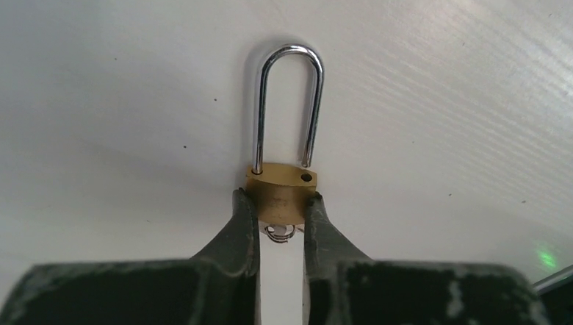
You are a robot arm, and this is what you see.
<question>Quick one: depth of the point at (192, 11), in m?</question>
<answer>0.100 m.</answer>
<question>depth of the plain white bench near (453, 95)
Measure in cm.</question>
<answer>11.8 cm.</answer>
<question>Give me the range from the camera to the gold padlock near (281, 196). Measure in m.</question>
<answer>0.137 m.</answer>
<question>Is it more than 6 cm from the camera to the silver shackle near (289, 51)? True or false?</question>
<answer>True.</answer>
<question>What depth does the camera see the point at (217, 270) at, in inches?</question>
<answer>1.4 in.</answer>
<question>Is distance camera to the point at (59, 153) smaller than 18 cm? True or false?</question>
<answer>True.</answer>
